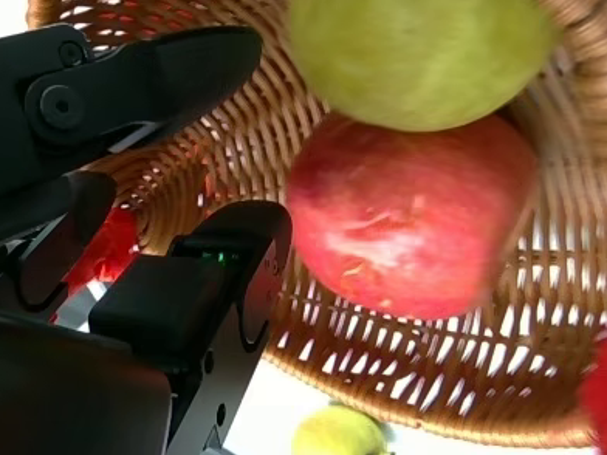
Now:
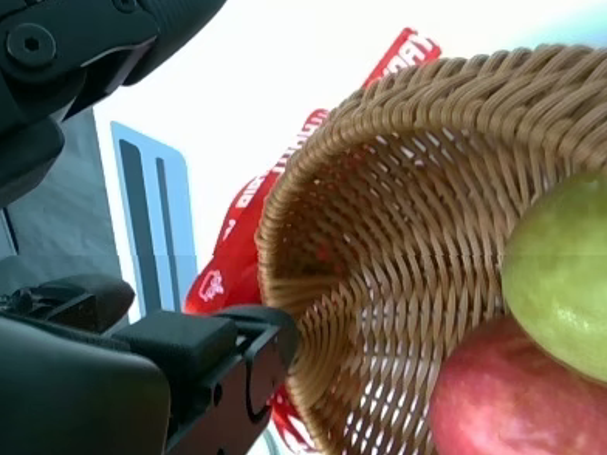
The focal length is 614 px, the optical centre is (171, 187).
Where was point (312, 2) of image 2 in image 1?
out of view
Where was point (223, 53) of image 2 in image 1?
out of view
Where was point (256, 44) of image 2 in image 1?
out of view
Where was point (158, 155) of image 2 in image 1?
hidden
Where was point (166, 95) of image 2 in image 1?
out of view
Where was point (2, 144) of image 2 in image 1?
on the gripper
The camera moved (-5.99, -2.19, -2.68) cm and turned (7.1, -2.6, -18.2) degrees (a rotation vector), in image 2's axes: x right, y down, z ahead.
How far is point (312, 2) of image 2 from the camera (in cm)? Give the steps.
In image 1: out of view, so can't triangulate
Depth by eye ≈ 28.4 cm
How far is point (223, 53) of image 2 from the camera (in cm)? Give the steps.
In image 1: out of view, so can't triangulate
Depth by eye ≈ 35.2 cm
